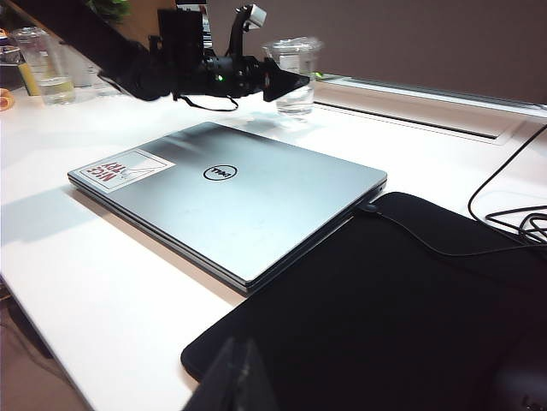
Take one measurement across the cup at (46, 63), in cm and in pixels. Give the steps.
True size ~ 6.9 cm
Endpoints: (32, 71), (63, 56)
Apparent size = sqrt((63 - 32)**2 + (71 - 56)**2) = 34 px
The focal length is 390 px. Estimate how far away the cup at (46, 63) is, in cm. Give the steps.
Depth = focal length * true size / apparent size = 390 * 6.9 / 34 = 79.1 cm
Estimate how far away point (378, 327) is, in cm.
27.1
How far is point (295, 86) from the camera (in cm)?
58.1
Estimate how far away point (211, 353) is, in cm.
25.8
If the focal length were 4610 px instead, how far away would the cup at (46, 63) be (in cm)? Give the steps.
Depth = focal length * true size / apparent size = 4610 * 6.9 / 34 = 935.6 cm
